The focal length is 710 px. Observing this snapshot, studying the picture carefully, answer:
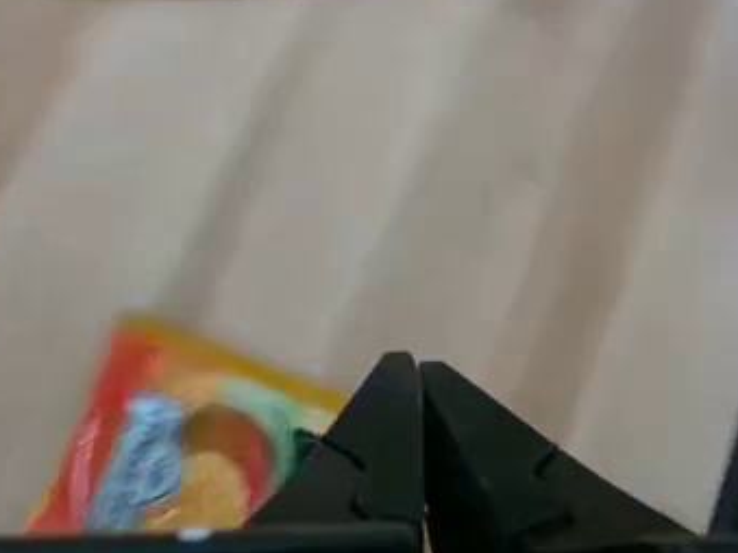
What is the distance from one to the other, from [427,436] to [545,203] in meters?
0.195

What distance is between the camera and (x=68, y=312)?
199 mm

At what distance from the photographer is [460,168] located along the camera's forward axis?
0.267 m

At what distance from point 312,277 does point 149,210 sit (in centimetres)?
5.7

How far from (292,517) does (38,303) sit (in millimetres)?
160

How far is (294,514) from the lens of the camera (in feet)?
0.200

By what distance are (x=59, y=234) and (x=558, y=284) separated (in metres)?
0.172

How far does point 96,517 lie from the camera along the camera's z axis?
0.190 m

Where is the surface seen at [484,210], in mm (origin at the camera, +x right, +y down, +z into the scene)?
(43, -25, 265)

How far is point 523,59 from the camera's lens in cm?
27.5

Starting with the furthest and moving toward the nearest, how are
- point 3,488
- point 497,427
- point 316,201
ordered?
point 316,201 > point 3,488 > point 497,427

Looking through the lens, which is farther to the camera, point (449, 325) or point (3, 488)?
point (449, 325)

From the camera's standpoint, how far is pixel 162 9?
0.222m

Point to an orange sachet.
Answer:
(181, 453)

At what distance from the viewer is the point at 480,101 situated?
272 millimetres

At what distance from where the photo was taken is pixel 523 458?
7.4 centimetres

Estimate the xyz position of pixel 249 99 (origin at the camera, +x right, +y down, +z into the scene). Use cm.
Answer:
(-4.0, -5.9, 23.3)
